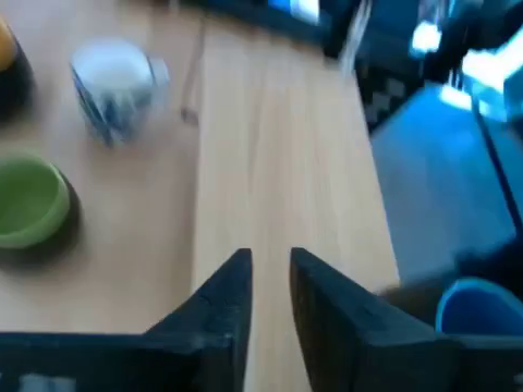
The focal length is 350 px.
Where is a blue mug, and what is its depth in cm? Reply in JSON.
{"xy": [481, 309], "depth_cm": 22.5}
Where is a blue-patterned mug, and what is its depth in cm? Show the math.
Position in the image: (120, 76)
Endpoints: (86, 120), (137, 47)
Apparent size = √((137 - 86)² + (120 - 47)²) = 89 px
Actual size ≈ 10.6 cm
Distance from the camera = focal length · actual size / apparent size = 350 · 10.6 / 89 = 41.7 cm
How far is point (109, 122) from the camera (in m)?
0.410
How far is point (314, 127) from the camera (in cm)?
40.0
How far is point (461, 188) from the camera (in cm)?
194.1
